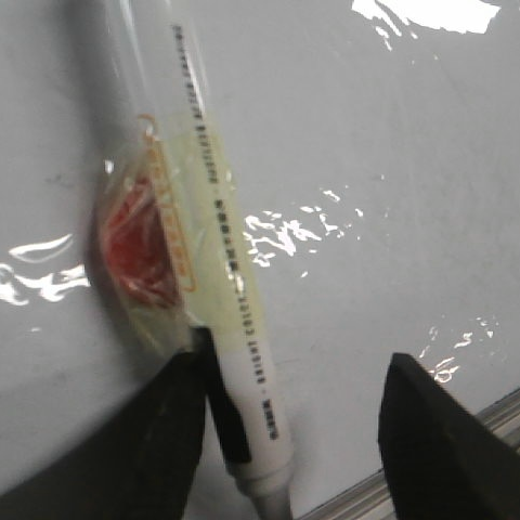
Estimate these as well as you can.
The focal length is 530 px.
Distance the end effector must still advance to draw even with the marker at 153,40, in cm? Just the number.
0.9
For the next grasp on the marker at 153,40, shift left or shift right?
left
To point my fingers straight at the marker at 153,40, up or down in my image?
up
